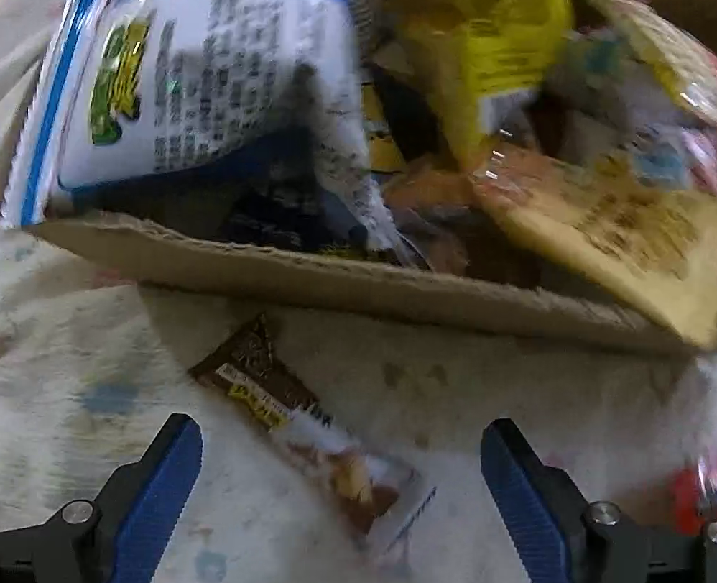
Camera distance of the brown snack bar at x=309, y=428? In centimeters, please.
14.1

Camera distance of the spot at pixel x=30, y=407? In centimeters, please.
12.3

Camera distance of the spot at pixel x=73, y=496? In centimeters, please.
11.5

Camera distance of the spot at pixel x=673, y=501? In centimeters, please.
14.1

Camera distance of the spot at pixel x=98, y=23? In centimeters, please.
7.1

